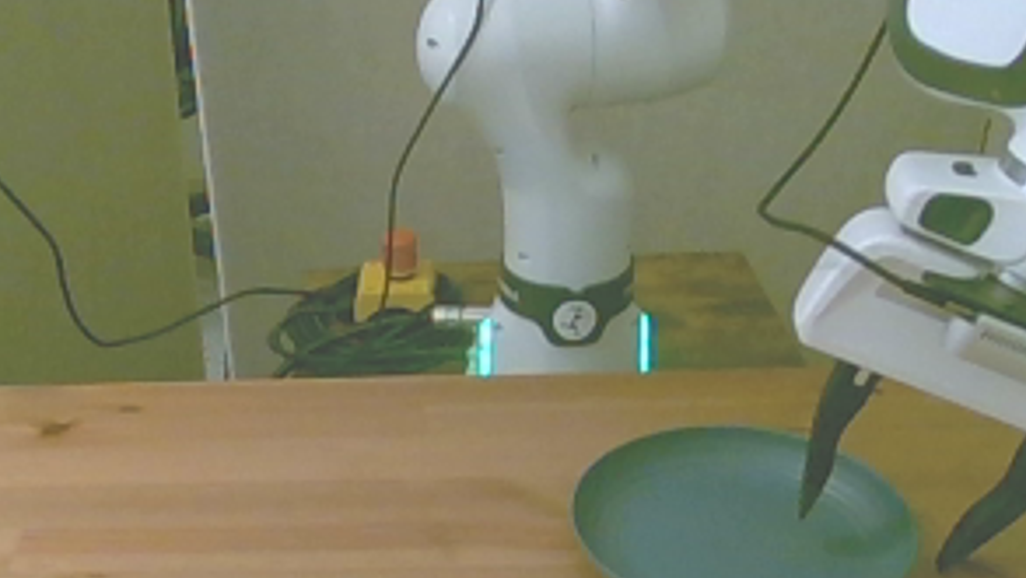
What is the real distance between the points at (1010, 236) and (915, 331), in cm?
6.9
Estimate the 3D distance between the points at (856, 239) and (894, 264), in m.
0.026
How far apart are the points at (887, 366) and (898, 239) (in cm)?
7.2
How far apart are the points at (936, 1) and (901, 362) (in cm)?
17.7
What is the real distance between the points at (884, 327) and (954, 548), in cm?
14.4
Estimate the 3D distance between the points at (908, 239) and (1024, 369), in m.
0.095
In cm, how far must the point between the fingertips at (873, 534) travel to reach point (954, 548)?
4.3
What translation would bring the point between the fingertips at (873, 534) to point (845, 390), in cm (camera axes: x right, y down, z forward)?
-3.2, -7.9, -4.7
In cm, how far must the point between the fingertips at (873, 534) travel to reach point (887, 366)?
11.3
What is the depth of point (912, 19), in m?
0.669
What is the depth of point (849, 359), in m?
0.720
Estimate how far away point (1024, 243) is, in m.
0.644
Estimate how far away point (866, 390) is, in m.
0.726
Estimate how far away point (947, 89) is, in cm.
67.0
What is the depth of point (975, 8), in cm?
64.1
